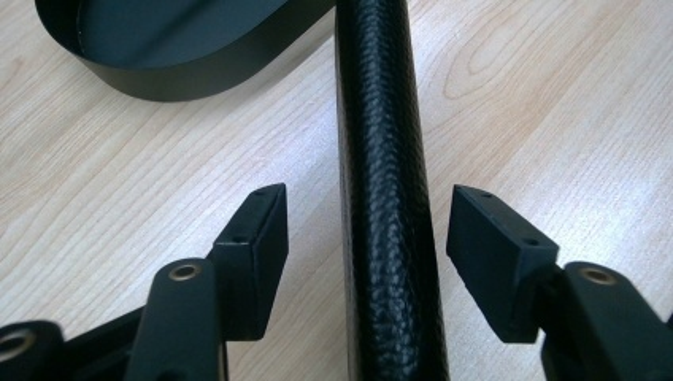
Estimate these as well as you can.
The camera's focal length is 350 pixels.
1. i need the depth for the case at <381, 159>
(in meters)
0.083 meters.
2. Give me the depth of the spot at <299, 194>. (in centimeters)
17.9 centimeters.
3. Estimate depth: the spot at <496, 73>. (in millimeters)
194 millimeters.
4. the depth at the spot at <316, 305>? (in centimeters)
16.2 centimeters.
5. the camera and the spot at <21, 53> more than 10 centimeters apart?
Yes.
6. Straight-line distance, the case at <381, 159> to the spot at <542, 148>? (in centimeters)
13.6 centimeters.
